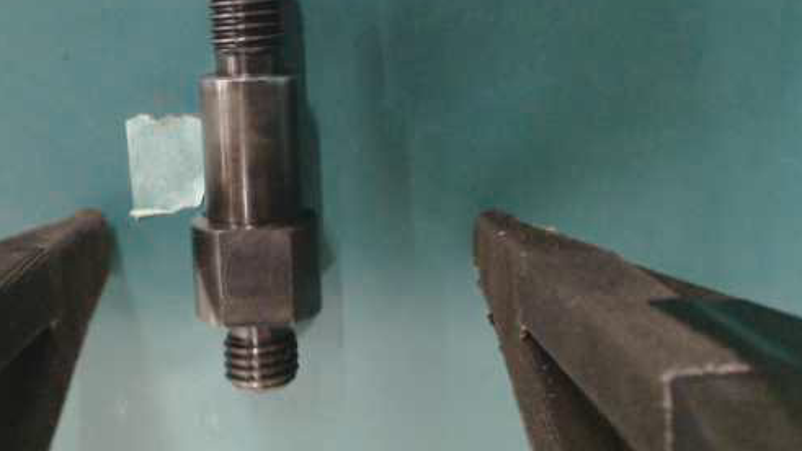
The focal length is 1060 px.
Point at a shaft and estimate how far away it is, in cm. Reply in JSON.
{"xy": [249, 167], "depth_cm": 14.7}
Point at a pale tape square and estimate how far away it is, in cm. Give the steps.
Pixel: (165, 160)
Edge pixels: (163, 115), (168, 214)
Apparent size = sqrt((168 - 163)^2 + (214 - 115)^2) = 99 px
Physical size: about 1.5 cm
Distance from the camera = focal length * physical size / apparent size = 1060 * 1.5 / 99 = 16.1 cm
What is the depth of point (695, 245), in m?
0.171
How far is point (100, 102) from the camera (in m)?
0.159
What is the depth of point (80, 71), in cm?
15.8
